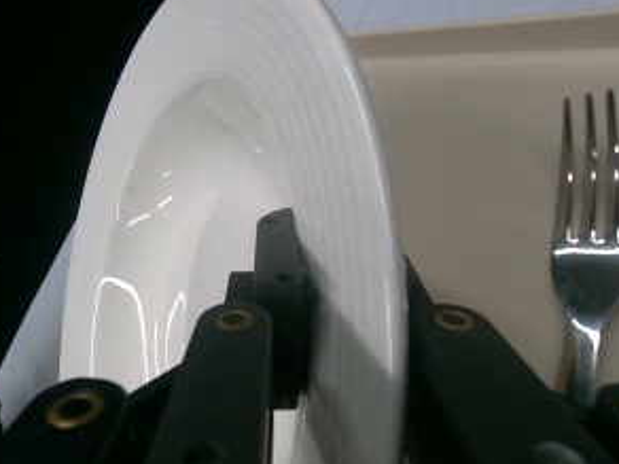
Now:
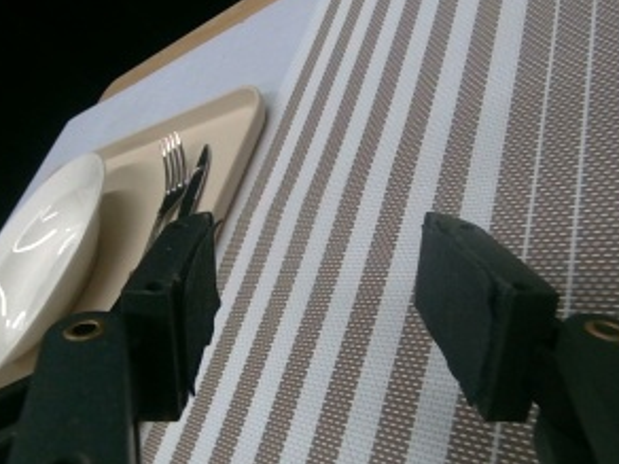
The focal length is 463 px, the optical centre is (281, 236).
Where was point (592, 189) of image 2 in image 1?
out of view
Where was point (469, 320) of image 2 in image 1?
on the gripper
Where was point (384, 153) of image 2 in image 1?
out of view
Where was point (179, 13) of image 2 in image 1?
out of view
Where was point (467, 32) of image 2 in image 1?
out of view
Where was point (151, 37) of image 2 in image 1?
out of view
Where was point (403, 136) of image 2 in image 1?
out of view
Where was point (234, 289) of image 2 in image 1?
out of view
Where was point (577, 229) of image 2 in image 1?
out of view
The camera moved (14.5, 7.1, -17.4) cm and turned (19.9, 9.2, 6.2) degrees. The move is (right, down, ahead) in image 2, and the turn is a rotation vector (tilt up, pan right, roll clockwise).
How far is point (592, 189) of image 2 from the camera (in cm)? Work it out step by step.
In image 1: out of view, so can't triangulate
Depth by eye ≈ 13.8 cm
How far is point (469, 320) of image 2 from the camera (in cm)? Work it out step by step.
In image 1: it moves with the camera, so can't triangulate
Depth by eye ≈ 8.3 cm
